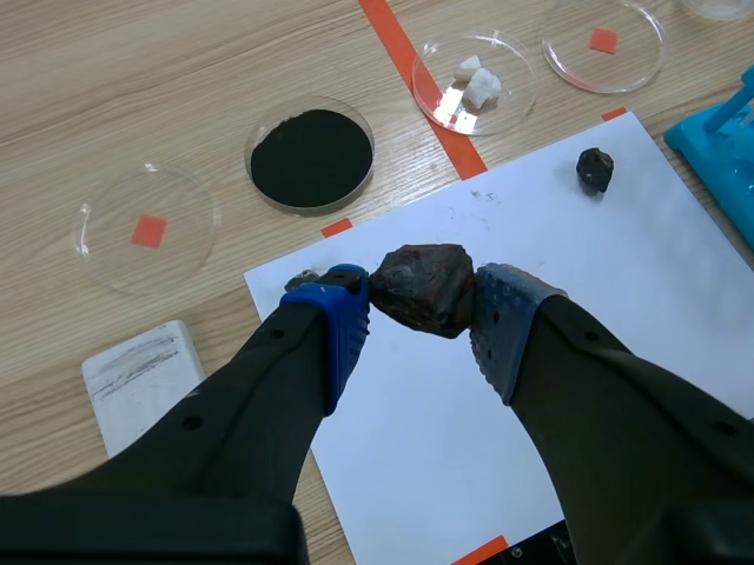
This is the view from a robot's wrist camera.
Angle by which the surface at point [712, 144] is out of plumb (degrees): 81°
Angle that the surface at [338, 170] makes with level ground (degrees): 2°
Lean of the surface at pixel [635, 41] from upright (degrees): 89°
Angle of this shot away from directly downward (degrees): 19°
